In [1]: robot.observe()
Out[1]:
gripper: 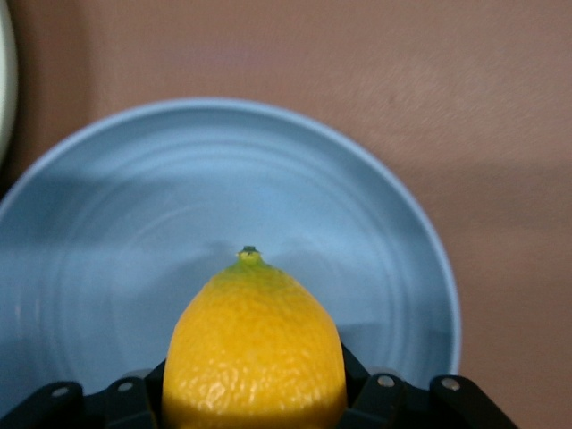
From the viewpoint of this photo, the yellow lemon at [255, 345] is 9 centimetres away.
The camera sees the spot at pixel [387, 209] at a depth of 14 centimetres.
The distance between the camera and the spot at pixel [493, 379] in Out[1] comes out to 17 centimetres.
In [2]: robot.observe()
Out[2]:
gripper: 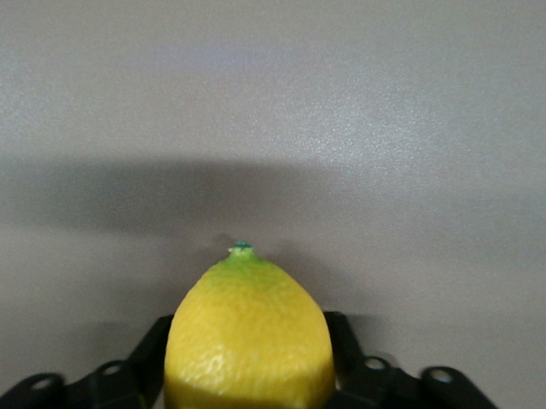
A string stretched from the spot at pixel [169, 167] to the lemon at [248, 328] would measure 8 centimetres.
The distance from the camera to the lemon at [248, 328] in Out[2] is 10 centimetres.
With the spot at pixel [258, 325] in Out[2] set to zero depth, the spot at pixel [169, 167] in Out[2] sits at 4 centimetres.
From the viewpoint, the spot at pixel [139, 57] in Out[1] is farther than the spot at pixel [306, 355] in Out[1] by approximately 5 centimetres.
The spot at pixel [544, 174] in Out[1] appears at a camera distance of 15 centimetres.
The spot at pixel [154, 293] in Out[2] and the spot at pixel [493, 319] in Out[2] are 15 centimetres apart.
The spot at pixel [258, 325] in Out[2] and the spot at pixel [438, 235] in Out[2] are 9 centimetres apart.
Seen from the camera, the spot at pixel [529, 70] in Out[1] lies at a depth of 15 centimetres.
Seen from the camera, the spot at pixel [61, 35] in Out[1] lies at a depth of 14 centimetres.
